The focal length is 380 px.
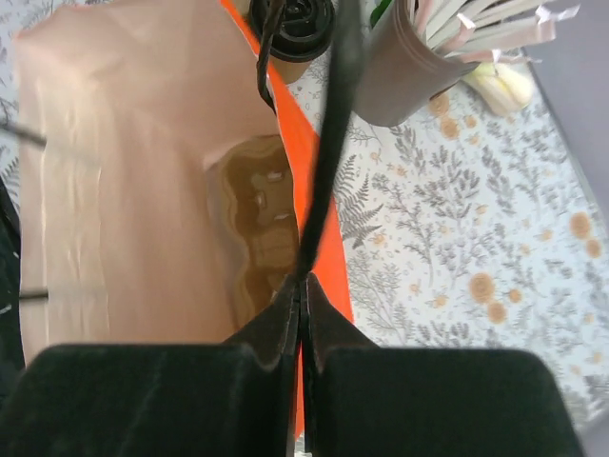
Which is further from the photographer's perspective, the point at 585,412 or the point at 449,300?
the point at 585,412

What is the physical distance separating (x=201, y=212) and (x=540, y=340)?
49.0cm

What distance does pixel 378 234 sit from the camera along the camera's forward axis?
0.47 metres

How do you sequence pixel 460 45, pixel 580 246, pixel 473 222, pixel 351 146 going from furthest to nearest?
pixel 580 246 → pixel 473 222 → pixel 351 146 → pixel 460 45

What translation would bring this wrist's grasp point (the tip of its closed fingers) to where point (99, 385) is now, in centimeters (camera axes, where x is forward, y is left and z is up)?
(-11.7, 1.6, 0.6)

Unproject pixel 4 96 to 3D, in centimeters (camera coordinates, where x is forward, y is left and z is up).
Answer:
(38.4, 31.2, 14.1)

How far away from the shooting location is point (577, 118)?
56.0 centimetres

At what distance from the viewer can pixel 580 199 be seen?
1.851 ft

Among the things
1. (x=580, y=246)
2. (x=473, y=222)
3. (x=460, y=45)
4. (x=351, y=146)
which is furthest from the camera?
(x=580, y=246)

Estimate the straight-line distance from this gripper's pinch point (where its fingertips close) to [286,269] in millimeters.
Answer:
199

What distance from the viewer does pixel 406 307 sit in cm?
47.4

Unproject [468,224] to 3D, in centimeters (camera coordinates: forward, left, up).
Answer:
(50.9, -22.4, 1.2)

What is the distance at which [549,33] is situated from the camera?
0.29 metres

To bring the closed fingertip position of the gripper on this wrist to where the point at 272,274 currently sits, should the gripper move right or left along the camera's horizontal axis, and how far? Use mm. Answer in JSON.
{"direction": "left", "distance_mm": 29}

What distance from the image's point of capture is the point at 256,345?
7.8 centimetres

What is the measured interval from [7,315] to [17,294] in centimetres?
2.2

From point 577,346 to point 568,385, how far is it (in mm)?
57

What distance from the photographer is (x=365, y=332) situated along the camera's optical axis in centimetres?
45.8

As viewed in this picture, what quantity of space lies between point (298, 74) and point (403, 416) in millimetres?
451

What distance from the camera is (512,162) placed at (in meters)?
0.54

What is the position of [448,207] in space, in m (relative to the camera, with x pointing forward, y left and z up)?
(0.504, -0.194, 0.035)

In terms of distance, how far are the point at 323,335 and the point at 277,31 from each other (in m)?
0.34

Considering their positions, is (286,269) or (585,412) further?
(585,412)

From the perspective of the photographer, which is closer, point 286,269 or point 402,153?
point 286,269

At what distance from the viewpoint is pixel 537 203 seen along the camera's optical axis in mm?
543

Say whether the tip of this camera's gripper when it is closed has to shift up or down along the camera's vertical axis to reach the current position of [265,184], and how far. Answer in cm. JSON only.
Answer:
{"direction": "up", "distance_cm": 6.4}

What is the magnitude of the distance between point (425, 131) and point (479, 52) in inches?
7.77
